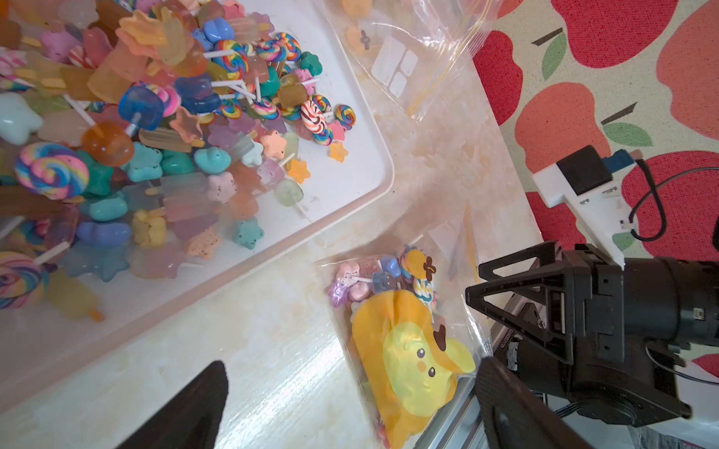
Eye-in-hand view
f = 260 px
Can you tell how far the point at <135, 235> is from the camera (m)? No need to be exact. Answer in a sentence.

The point at <135, 235> lies at roughly 0.15 m from the camera.

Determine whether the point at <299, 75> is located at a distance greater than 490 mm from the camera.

No

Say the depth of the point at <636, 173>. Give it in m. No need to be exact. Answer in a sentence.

The distance from the camera to the point at <636, 173> is 0.47 m.

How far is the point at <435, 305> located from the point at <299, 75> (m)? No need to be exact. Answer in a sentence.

The direct distance between the point at <435, 305> and the point at <299, 75> works out to 0.24 m.

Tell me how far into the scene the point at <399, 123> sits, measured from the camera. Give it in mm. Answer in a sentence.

The distance from the camera to the point at <399, 123> is 349 mm.

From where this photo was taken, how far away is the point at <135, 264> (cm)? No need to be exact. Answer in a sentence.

The camera sees the point at <135, 264> at a depth of 16 cm.

